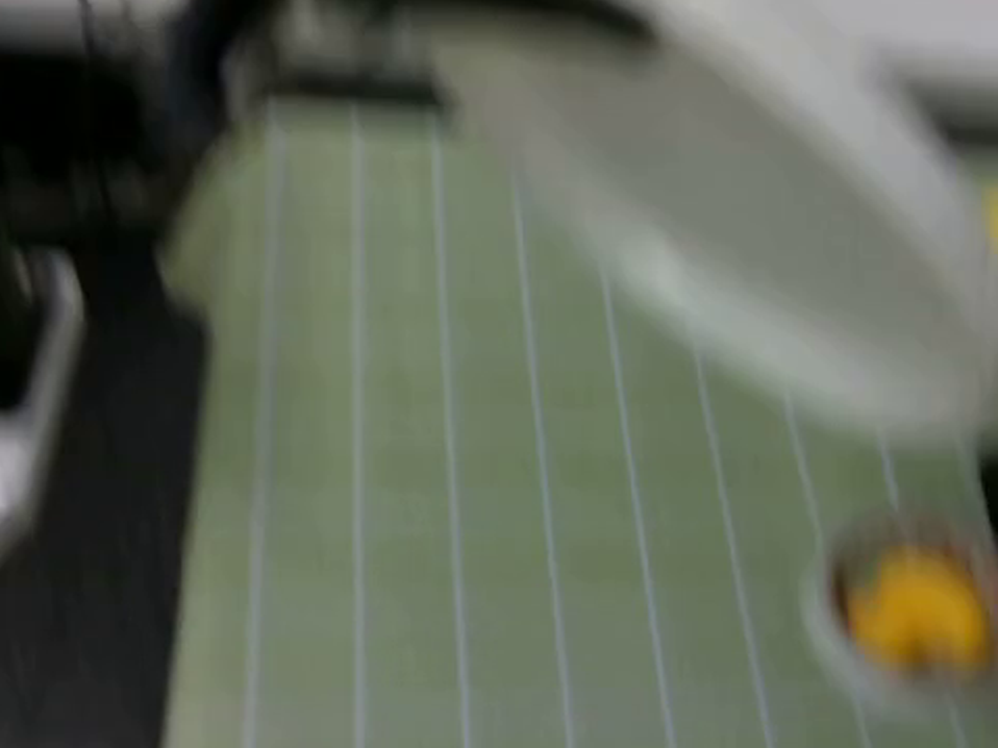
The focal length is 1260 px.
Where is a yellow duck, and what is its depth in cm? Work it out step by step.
Position in the image: (919, 617)
Edge pixels: (846, 607), (984, 611)
Size in pixels = √((984 - 846)² + (611 - 607)²) = 138 px
Real size ≈ 5.5 cm
Distance = focal length × real size / size in pixels = 1260 × 5.5 / 138 = 50.2 cm
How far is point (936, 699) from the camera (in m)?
0.501
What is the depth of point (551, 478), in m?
0.524
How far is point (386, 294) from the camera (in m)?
0.556
